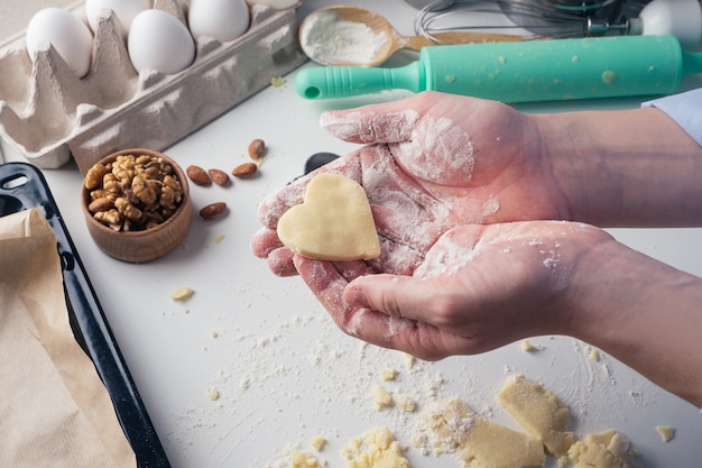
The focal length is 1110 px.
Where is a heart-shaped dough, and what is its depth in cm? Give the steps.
Pixel: (331, 222)
Edges: (280, 217), (375, 227)
Apparent size = sqrt((375 - 280)**2 + (227 - 217)**2) = 96 px
Physical size ~ 6.8 cm
Distance = focal length * physical size / apparent size = 1110 * 6.8 / 96 = 78.6 cm
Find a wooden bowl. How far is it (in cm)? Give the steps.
Pixel: (147, 236)
Edges: (101, 248), (188, 189)
Apparent size = sqrt((188 - 101)**2 + (248 - 189)**2) = 105 px
Physical size ~ 8.5 cm
Distance = focal length * physical size / apparent size = 1110 * 8.5 / 105 = 89.9 cm
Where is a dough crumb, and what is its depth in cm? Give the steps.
Pixel: (537, 413)
Edges: (507, 381), (569, 448)
Apparent size = sqrt((569 - 507)**2 + (448 - 381)**2) = 91 px
Physical size ~ 7.0 cm
Distance = focal length * physical size / apparent size = 1110 * 7.0 / 91 = 85.4 cm
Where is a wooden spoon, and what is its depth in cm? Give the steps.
Pixel: (369, 37)
Edges: (299, 35), (522, 39)
Apparent size = sqrt((522 - 299)**2 + (39 - 35)**2) = 223 px
Physical size ~ 20.9 cm
Distance = focal length * physical size / apparent size = 1110 * 20.9 / 223 = 104.0 cm
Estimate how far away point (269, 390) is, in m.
0.858
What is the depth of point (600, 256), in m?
0.740
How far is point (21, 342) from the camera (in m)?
0.811
